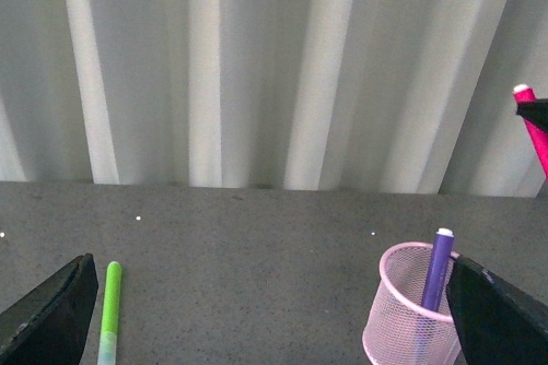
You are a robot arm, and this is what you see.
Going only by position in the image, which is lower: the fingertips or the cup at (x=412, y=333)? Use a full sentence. The cup at (x=412, y=333) is lower in the image.
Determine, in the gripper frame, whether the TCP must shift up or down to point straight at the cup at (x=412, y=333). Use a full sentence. To aim directly at the cup at (x=412, y=333), the end effector must shift, in its own frame, down.
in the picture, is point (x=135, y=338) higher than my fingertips No.
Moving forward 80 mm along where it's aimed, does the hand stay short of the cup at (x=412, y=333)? Yes
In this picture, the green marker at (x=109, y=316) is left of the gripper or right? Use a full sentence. To grasp the green marker at (x=109, y=316), the jaws have to slide left.
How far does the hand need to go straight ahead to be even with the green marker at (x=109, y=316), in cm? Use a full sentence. Ignoring sideways offset, the green marker at (x=109, y=316) is ahead of the fingertips along the gripper's axis by 22.6 cm.
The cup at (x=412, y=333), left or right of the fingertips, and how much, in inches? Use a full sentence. The lateral shift required before the jaws line up with the cup at (x=412, y=333) is 5.5 in to the right.
